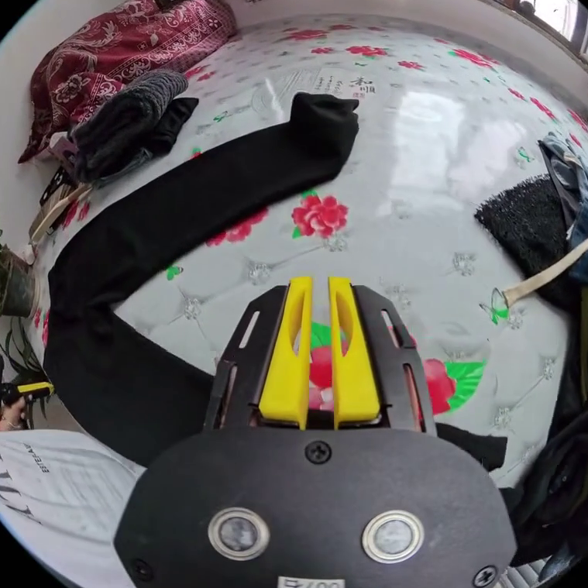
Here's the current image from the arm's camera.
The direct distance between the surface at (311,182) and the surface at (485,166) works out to 37.5 centimetres.
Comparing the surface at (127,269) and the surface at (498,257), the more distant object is the surface at (127,269).
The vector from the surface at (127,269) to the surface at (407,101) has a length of 76.7 centimetres.
